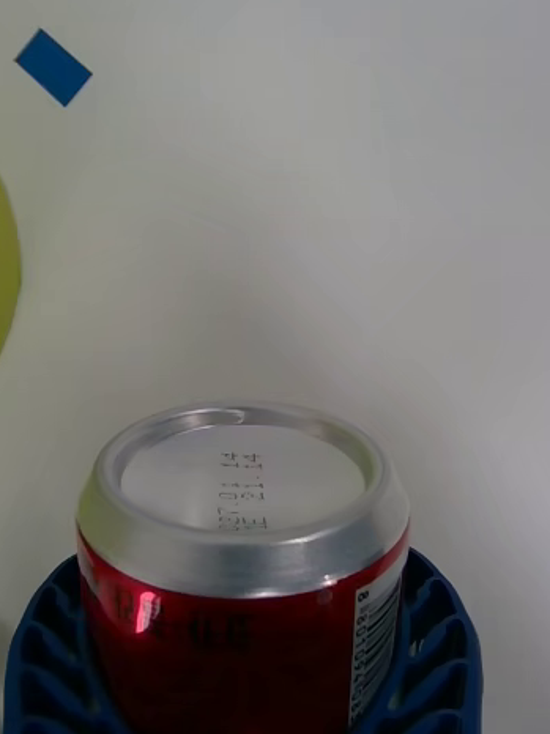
What depth would a depth sensor at the camera report for pixel (153, 255), in millimetres? Roughly is fine. Digits only.
244

Is pixel (284, 307) less than 400 mm from the camera? Reply YES or NO.
YES.

What's the as-the-crow-flies distance from pixel (281, 257) to pixel (539, 364), in millimetres? Roughly is fine. Digits only.
98

How far is pixel (188, 161) located from pixel (153, 255), in millimetres? Roughly is fine. Digits only.
41

At what distance from the camera does pixel (218, 88) appear, in millimetres? Roughly is fine. Digits only.
243

What's the camera's distance to pixel (188, 161), in millimetres? Roughly is fine. Digits only.
244

How long would a straight line from pixel (218, 88) to pixel (284, 307) be, in millimetres? Roughly is fine. Digits only.
94

